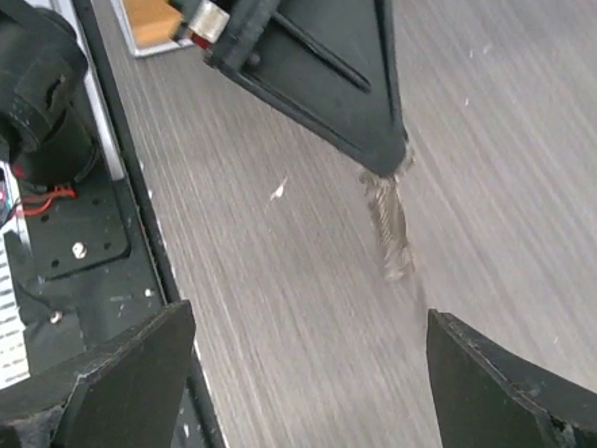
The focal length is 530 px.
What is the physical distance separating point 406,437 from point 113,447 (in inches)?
11.77

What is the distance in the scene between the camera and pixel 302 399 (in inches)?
14.26

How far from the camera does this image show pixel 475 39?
1.639ft

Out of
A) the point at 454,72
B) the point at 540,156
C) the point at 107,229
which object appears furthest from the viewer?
the point at 454,72

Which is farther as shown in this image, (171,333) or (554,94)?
(554,94)

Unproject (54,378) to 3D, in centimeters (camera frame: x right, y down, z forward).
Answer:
(-4.3, 2.7, 9.2)

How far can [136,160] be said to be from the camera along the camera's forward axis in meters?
0.448

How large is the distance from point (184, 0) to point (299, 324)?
275 mm

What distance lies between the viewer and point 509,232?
41.5cm

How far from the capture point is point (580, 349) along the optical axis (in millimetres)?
375

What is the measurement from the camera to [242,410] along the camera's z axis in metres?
0.360

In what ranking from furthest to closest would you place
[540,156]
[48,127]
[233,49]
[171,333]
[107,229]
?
[540,156], [107,229], [48,127], [233,49], [171,333]

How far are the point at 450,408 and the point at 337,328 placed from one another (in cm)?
26.5

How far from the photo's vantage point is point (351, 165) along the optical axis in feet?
1.448

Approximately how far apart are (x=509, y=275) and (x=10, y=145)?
1.172 feet

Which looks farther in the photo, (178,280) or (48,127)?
(178,280)

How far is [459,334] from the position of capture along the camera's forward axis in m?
0.118

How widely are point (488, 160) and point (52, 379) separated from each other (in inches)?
16.30

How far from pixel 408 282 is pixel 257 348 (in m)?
0.123

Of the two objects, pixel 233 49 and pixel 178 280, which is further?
pixel 178 280

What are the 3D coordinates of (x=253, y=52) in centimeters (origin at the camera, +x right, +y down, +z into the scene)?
(-1.4, -5.4, 17.1)

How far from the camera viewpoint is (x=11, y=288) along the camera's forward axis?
1.302 ft

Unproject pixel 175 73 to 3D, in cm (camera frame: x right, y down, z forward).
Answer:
(-10.9, -13.3, 48.2)
